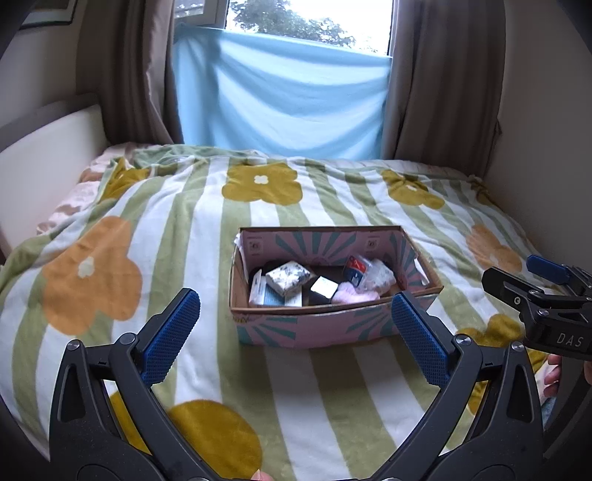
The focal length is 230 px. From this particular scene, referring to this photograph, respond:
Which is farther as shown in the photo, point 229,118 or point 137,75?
point 229,118

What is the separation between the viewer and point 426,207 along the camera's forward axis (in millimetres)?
693

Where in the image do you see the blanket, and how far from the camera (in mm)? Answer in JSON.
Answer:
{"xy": [184, 236], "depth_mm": 443}

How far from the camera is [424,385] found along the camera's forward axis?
0.845ft

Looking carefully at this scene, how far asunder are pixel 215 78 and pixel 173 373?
1.134 m

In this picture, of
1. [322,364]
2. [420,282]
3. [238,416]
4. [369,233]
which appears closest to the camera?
[238,416]

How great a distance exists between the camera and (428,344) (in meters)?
0.071

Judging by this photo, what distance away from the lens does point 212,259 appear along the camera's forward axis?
0.425m

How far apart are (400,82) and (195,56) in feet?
3.201

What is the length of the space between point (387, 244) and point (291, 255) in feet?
0.645

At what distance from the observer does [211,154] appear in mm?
795

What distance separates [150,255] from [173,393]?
0.266 meters

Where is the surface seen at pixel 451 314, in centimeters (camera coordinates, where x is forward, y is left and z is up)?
(34.8, -30.3, -17.4)

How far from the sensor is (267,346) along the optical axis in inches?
12.34

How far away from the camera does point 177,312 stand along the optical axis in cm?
8.7

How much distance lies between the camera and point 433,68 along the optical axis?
2.406 ft

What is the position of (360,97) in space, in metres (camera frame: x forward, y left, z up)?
(1.008, -0.328, 0.657)

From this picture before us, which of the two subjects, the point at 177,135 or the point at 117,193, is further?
the point at 177,135
